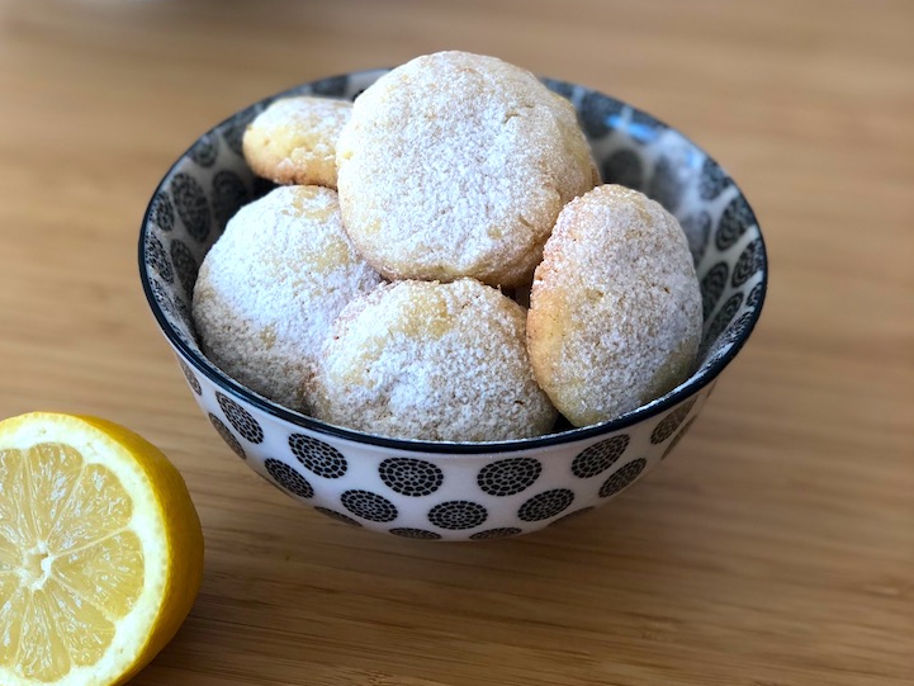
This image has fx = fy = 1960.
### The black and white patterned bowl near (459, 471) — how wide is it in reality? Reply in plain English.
Probably around 11.4 cm.

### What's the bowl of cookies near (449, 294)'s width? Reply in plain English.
About 12.5 cm across.

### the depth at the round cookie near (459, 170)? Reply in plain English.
About 40.3 cm.

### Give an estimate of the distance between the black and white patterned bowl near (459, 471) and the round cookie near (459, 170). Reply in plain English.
About 6.4 cm.

